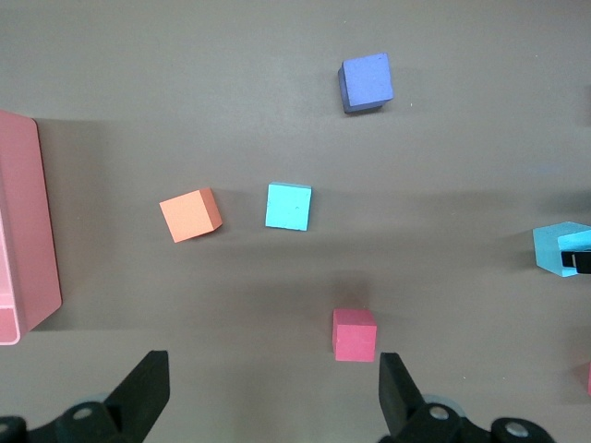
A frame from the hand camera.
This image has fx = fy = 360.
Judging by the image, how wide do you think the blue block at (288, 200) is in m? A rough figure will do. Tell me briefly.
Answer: Looks like 0.06 metres.
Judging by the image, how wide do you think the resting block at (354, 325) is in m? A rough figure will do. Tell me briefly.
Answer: Looks like 0.06 metres.
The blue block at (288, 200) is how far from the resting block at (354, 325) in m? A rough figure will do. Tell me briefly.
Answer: Around 0.21 metres, point to point.
